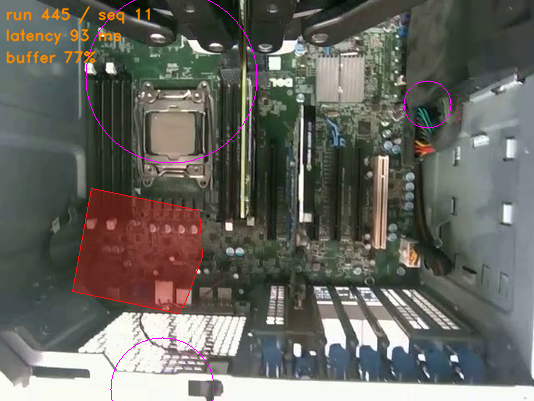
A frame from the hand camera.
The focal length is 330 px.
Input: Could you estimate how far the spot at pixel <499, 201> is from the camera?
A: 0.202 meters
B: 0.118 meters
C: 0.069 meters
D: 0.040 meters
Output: A
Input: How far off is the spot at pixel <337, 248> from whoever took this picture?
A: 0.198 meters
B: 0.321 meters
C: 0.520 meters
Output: B
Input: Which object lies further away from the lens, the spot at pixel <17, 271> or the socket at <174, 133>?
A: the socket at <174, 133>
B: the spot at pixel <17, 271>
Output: A
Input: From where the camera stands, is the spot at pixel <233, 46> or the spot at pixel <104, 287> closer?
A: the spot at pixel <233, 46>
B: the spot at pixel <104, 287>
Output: A
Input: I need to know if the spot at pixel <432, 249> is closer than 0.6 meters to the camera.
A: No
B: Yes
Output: B
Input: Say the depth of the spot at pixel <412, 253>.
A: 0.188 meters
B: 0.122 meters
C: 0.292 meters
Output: C
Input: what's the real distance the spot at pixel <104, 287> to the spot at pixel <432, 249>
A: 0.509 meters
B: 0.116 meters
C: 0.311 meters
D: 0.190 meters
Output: C
